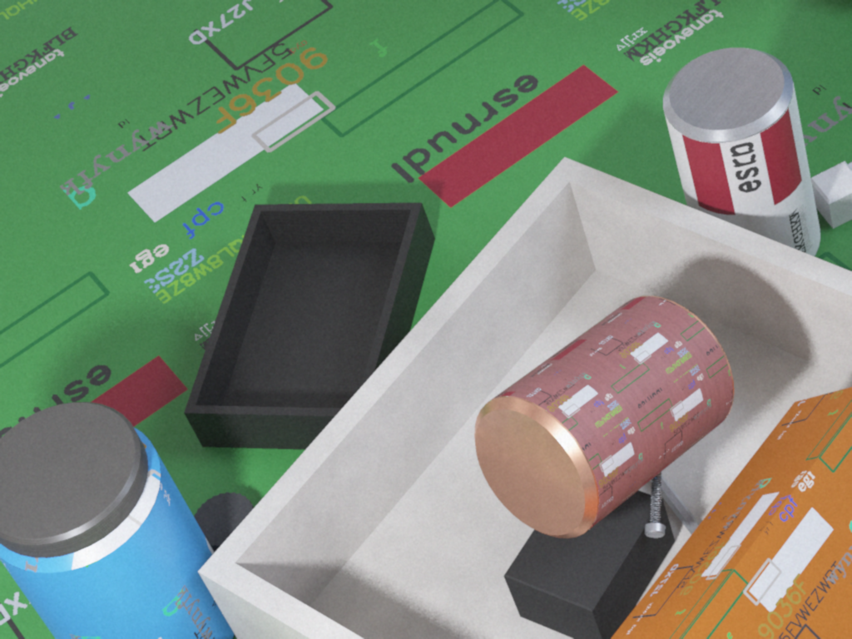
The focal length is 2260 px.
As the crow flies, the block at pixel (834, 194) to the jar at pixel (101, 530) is 43.7cm.
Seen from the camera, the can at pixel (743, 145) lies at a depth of 112.0cm.
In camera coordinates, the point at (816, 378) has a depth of 115.5cm.
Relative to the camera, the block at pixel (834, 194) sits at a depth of 120.6cm.
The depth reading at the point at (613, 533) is 107.9cm.
